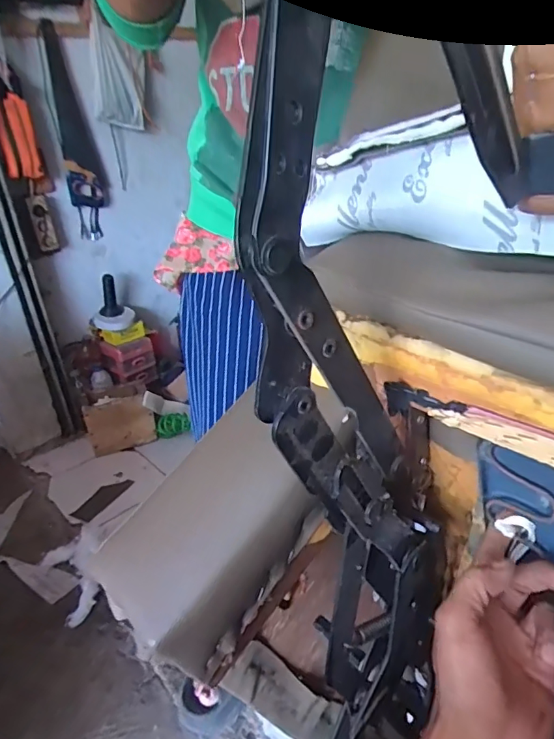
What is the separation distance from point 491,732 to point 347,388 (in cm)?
22.2

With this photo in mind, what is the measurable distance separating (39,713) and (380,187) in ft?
3.283

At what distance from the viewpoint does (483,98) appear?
0.191 metres

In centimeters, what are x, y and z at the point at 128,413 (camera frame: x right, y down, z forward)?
(-45.0, 13.3, 144.7)

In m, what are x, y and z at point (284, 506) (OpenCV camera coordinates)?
(0.006, 0.104, 0.363)

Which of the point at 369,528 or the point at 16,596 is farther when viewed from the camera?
the point at 16,596

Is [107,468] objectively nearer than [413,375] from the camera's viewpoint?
No

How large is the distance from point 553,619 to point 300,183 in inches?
13.17

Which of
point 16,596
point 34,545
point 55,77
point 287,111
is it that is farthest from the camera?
point 55,77

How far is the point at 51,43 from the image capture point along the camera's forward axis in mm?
1381

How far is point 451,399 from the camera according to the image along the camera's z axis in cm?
31.2

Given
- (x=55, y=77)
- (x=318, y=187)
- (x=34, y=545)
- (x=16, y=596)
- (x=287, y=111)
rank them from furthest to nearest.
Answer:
1. (x=55, y=77)
2. (x=34, y=545)
3. (x=16, y=596)
4. (x=318, y=187)
5. (x=287, y=111)

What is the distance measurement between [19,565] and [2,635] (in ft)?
0.527

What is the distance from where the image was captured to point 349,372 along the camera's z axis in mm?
284

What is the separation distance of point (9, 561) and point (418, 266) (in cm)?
116.2

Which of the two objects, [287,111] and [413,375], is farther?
[413,375]

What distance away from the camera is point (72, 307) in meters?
1.573

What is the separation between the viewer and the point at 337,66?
46.2cm

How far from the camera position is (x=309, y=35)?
0.624ft

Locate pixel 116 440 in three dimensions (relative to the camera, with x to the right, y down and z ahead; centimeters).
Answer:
(-48.4, 21.5, 144.3)

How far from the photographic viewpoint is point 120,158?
161.7cm

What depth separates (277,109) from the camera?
189 millimetres

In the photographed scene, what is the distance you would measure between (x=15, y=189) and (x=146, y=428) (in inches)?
31.39
